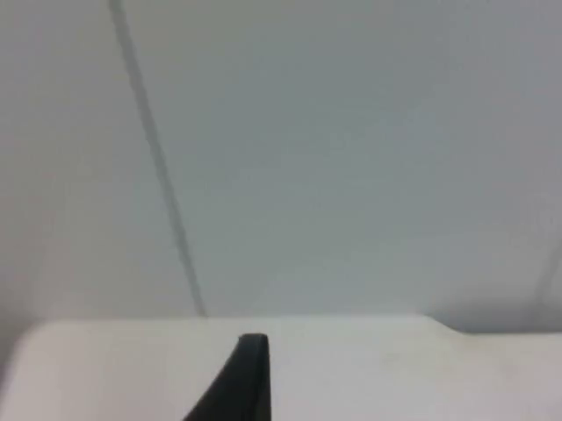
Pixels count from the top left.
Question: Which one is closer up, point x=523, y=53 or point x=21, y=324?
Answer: point x=523, y=53

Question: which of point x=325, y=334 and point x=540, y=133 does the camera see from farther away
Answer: point x=325, y=334

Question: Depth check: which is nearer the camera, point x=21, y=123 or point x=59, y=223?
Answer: point x=21, y=123

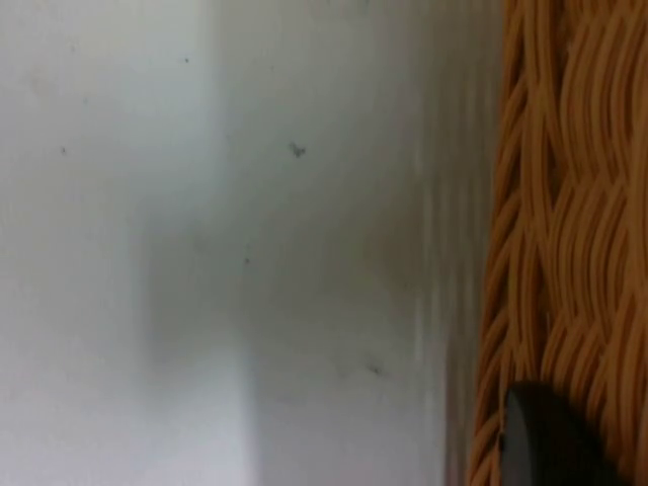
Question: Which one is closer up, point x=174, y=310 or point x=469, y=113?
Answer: point x=174, y=310

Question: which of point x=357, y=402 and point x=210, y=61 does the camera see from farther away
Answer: point x=357, y=402

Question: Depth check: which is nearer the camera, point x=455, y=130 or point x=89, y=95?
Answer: point x=89, y=95

